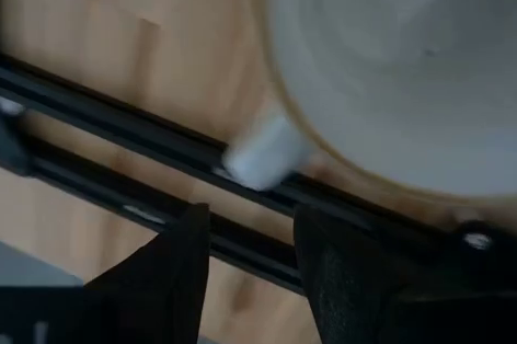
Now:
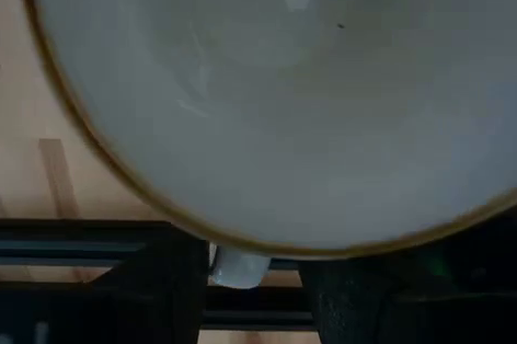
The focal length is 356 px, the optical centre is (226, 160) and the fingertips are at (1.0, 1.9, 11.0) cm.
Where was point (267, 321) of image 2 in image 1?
[265, 268]
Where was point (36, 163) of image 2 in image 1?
[129, 41]
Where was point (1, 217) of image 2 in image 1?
[76, 81]
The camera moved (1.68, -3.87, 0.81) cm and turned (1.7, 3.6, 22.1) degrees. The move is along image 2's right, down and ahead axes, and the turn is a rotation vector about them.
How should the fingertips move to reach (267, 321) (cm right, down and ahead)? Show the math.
Match in image 1: (265, 268)
Lens distortion: small
Corrected for the turn = (265, 268) rotated by (-1.7, -3.6, -22.1) degrees = (283, 260)
Shift in y = 260 - 321 = -61 px
Pixels from centre = 260 - 160 = 100 px
Depth = (focal length · move down - pixels from centre · move ahead) / shift = (356 · (-3.87) - 100 · 0.81) / (-61) = (-1377.72 - 81) / (-61) = -1458.72 / (-61) = 23.9 cm
Right of the camera = (x - centre x) · depth / focal length = (267 - 226) · 23.9 / 356 = 2.8 cm
Down from the camera = (y - centre y) · depth / focal length = (321 - 160) · 23.9 / 356 = 10.8 cm
From the fingertips = (right, down, depth) - fingertips = (2.8, 10.8, 23.9) - (1.0, 1.9, 11.0) = (1.8, 8.9, 12.9) cm
Would closing now pinch that exact spot? no
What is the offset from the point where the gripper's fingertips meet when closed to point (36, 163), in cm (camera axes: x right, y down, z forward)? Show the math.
Match in image 1: (129, 41)
Lens distortion: small
Corrected for the turn = (129, 41) rotated by (-1.7, -3.6, -22.1) degrees = (69, 100)
Shift in y = 100 - 163 = -63 px
Pixels from centre = 100 - 160 = -60 px
Depth = (focal length · move down - pixels from centre · move ahead) / shift = (356 · (-3.87) - (-60) · 0.81) / (-63) = (-1377.72 - (-48.6)) / (-63) = -1329.12 / (-63) = 21.1 cm
Right of the camera = (x - centre x) · depth / focal length = (36 - 226) · 21.1 / 356 = -11.3 cm
Down from the camera = (y - centre y) · depth / focal length = (163 - 160) · 21.1 / 356 = 0.2 cm
From the fingertips = (right, down, depth) - fingertips = (-11.3, 0.2, 21.1) - (1.0, 1.9, 11.0) = (-12.3, -1.7, 10.1) cm
Would closing now pinch that exact spot? no
